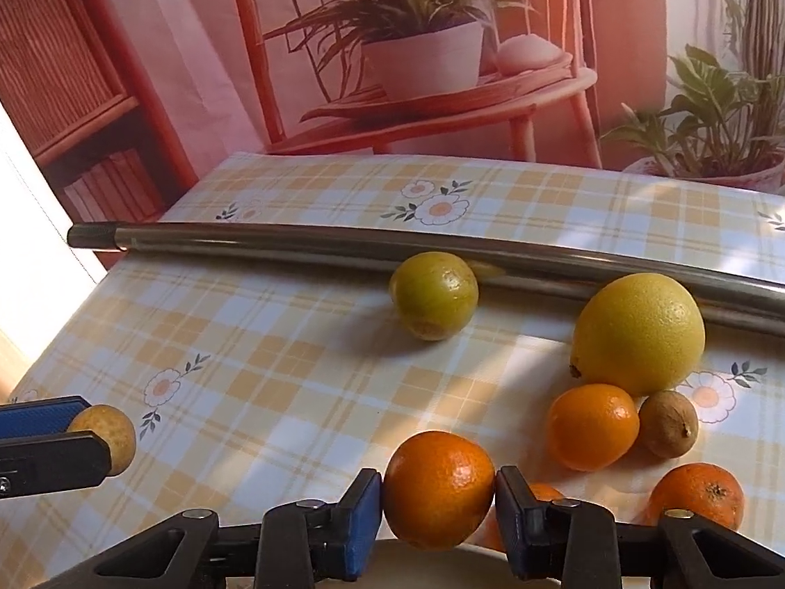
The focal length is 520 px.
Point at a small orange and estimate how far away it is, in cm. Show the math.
Location: (592, 420)
Edges: (546, 427), (639, 427)
Apparent size = 639 − 546 = 93 px
Actual size ≈ 3.8 cm
Depth = focal length × actual size ÷ apparent size = 520 × 3.8 ÷ 93 = 21.2 cm
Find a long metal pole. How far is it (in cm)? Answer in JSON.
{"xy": [734, 301], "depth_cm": 22.7}
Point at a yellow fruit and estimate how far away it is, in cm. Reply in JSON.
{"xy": [642, 332], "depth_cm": 20.3}
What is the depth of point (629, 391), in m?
0.210
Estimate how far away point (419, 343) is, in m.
0.285
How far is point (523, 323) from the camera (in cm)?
27.8
